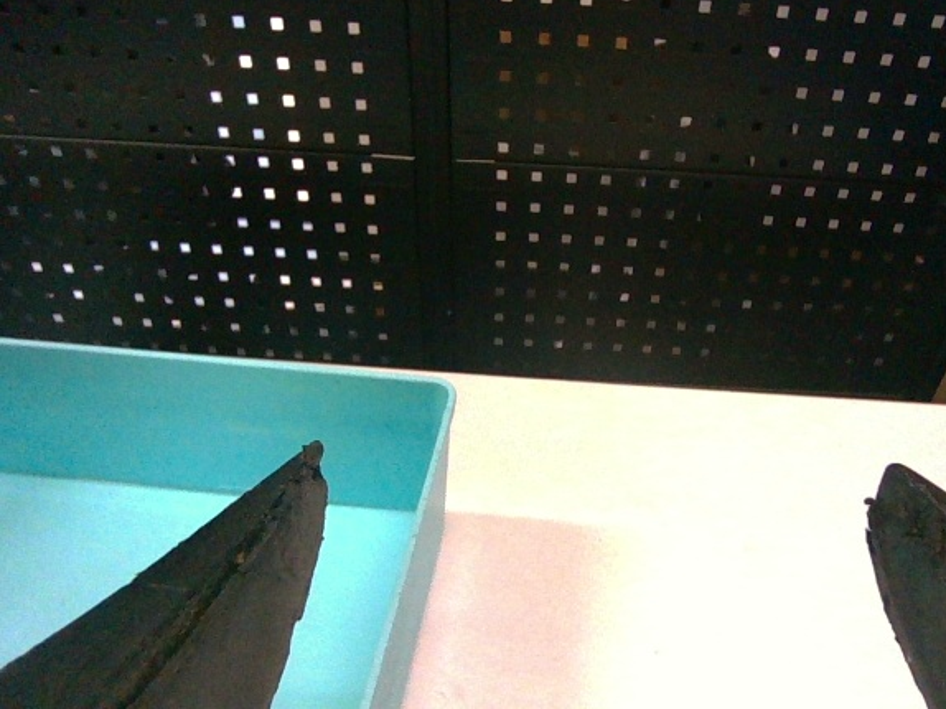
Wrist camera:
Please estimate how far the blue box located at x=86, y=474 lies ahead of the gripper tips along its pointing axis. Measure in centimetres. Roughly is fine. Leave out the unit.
22
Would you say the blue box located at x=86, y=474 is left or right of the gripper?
left
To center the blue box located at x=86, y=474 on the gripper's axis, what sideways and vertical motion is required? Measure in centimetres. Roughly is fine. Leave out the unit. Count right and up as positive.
(-29, -21)
